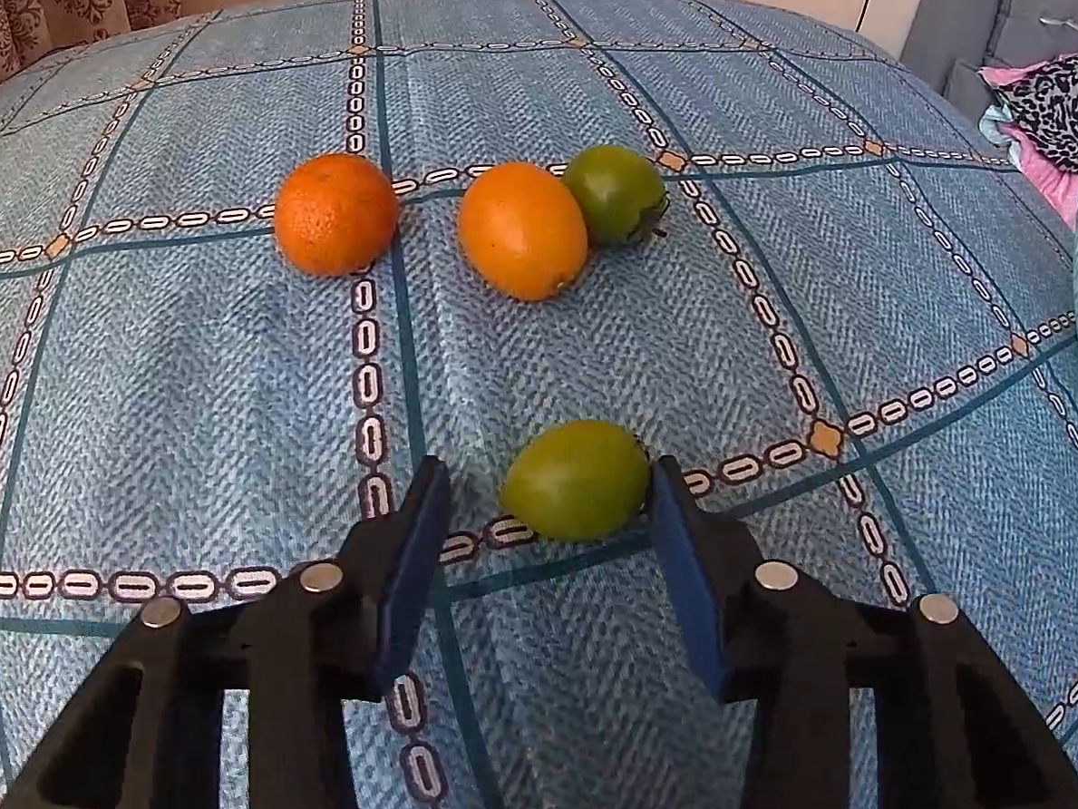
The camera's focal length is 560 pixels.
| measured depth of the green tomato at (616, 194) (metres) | 0.165 |
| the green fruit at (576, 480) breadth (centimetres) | 2.7 |
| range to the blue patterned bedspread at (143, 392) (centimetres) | 12.5 |
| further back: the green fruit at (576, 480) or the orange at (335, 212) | orange |
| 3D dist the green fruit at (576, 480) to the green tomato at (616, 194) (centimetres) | 9.3 |
